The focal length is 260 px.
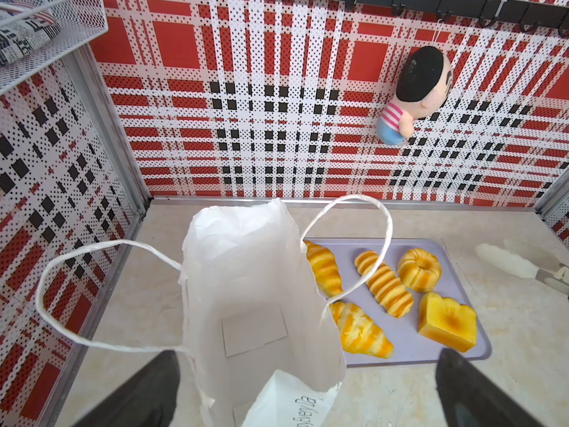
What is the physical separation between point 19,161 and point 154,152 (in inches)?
10.51

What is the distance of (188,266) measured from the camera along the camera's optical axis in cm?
28.1

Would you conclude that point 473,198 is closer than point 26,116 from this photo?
No

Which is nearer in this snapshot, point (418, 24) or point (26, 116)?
point (26, 116)

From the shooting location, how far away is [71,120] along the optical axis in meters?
0.509

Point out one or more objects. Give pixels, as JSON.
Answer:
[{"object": "white paper bag", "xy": [250, 286]}]

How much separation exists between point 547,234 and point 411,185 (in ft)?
1.284

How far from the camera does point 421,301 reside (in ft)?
1.704

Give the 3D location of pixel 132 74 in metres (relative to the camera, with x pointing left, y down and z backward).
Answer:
(0.288, -0.250, -0.534)

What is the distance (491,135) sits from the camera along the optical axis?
0.645 metres

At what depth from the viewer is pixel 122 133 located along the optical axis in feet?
1.997

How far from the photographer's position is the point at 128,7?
45.8 cm

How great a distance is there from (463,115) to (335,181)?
1.145 ft

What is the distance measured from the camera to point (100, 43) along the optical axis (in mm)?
495

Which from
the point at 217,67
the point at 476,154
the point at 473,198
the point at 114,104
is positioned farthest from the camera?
the point at 473,198

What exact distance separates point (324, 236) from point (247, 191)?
256 millimetres

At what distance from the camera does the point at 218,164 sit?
698 mm

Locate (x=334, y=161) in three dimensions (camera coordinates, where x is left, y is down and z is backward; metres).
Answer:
(-0.137, -0.132, -0.703)
